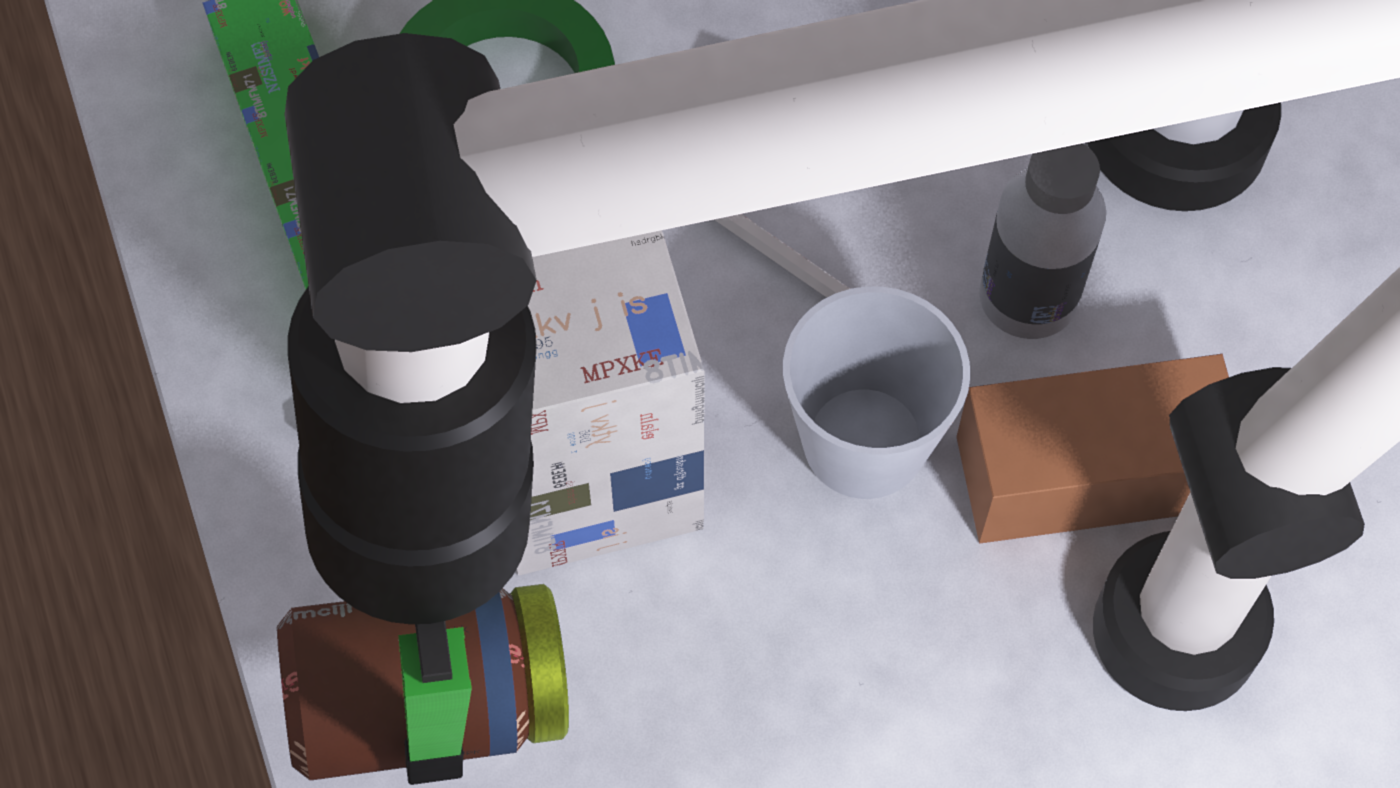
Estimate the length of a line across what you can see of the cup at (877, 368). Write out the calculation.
Physical size ≈ 8.9 cm
Opposite edges: (810, 466), (925, 300)
Apparent size = √((925 − 810)² + (466 − 300)²) = 202 px
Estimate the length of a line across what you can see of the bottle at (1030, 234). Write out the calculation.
Physical size ≈ 4.5 cm
Opposite edges: (994, 226), (1095, 251)
Apparent size = √((1095 − 994)² + (251 − 226)²) = 104 px
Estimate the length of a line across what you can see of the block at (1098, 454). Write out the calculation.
Physical size ≈ 7.1 cm
Opposite edges: (1087, 371), (1108, 525)
Apparent size = √((1108 − 1087)² + (525 − 371)²) = 155 px
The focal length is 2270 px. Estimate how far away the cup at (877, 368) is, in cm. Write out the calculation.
Depth = focal length × physical size ÷ apparent size = 2270 × 8.9 ÷ 202 = 100.0 cm
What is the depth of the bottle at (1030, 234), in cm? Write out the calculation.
Depth = focal length × physical size ÷ apparent size = 2270 × 4.5 ÷ 104 = 98.2 cm
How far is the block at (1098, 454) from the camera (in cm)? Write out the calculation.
Depth = focal length × physical size ÷ apparent size = 2270 × 7.1 ÷ 155 = 104.0 cm
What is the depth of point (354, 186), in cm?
54.7
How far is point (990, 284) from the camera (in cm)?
104.0
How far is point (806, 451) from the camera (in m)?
1.01
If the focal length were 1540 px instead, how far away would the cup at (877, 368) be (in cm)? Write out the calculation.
Depth = focal length × physical size ÷ apparent size = 1540 × 8.9 ÷ 202 = 67.9 cm
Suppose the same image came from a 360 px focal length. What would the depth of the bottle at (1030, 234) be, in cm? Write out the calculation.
Depth = focal length × physical size ÷ apparent size = 360 × 4.5 ÷ 104 = 15.6 cm
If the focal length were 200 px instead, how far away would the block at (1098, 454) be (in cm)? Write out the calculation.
Depth = focal length × physical size ÷ apparent size = 200 × 7.1 ÷ 155 = 9.2 cm
